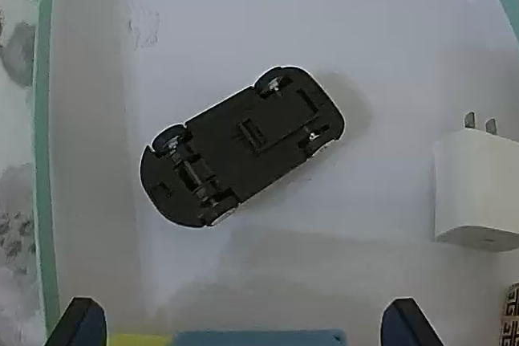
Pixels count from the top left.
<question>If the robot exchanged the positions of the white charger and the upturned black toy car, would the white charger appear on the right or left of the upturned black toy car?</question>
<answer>left</answer>
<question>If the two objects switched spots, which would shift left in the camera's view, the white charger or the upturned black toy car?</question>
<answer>the white charger</answer>
